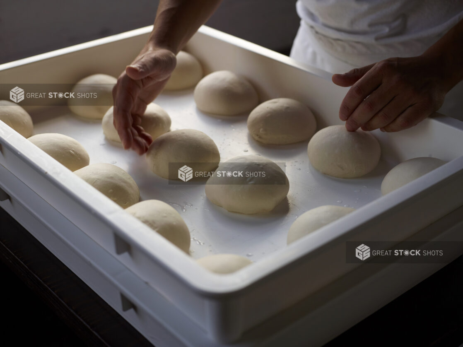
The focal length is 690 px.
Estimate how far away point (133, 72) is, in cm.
101.1
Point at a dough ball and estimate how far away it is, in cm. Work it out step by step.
Pixel: (247, 185)
Edges: (205, 186), (289, 183)
Apparent size = sqrt((289 - 205)^2 + (186 - 183)^2) = 84 px
Actual size ≈ 11.5 cm
Depth = focal length * actual size / apparent size = 690 * 11.5 / 84 = 94.5 cm
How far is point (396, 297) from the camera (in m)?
0.84
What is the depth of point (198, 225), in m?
0.93
